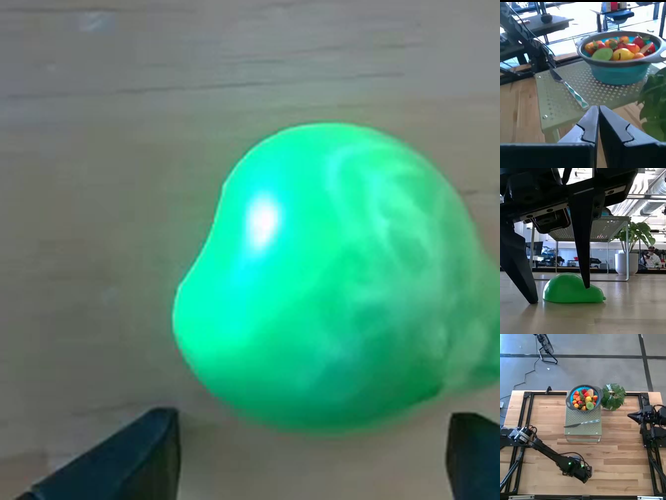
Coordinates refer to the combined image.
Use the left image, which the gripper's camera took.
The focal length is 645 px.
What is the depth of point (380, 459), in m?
0.122
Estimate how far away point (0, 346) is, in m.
0.094
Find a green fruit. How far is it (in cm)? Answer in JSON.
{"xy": [342, 276], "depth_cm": 7.9}
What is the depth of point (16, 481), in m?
0.103
